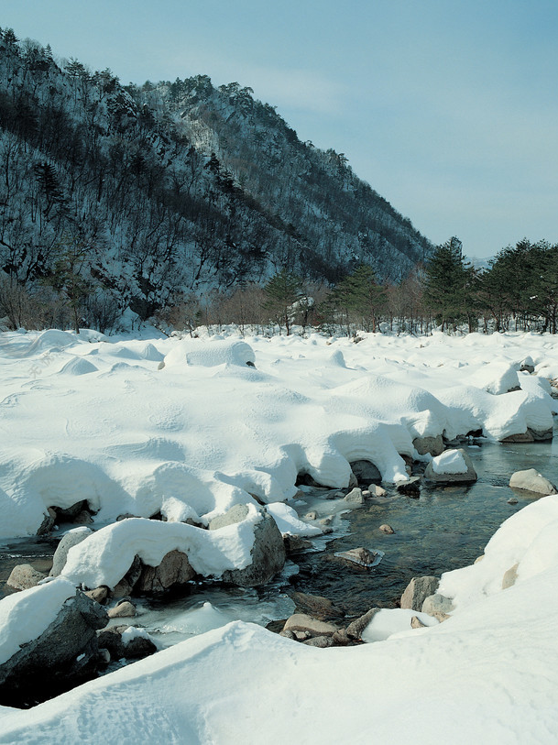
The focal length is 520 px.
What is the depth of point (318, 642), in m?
5.17
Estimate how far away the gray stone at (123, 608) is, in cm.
585.5
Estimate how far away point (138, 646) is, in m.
5.18
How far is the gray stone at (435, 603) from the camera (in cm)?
551.6
